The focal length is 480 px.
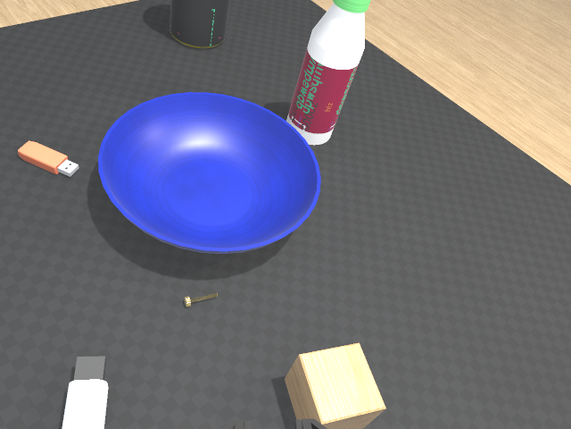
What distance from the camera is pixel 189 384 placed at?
309 mm

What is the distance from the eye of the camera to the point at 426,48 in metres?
2.070

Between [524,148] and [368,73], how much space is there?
4.473 ft

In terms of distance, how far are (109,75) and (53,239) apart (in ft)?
0.695

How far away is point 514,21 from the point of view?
2.441m

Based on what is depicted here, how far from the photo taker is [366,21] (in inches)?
83.11

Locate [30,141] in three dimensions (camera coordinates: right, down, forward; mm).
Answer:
(-216, -62, 397)

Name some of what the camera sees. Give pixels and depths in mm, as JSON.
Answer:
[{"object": "bolt", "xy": [199, 298], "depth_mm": 345}, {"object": "bottle", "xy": [328, 70], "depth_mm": 423}, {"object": "bowl", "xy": [209, 172], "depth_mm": 427}, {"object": "plug", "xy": [86, 395], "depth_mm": 272}, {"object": "block", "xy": [335, 388], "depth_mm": 286}]

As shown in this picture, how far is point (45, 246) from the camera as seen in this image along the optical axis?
34.8cm

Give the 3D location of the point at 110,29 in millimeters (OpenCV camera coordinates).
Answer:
(-200, -210, 540)

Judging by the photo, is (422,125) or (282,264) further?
(422,125)

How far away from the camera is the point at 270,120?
0.441 m

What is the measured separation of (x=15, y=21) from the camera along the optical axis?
1.577 metres

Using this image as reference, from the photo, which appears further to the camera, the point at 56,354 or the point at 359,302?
the point at 359,302

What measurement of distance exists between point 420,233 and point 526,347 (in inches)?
4.81

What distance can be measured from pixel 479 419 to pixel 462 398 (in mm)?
16

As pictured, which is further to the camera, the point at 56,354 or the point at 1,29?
the point at 1,29

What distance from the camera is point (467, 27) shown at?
2.290 metres
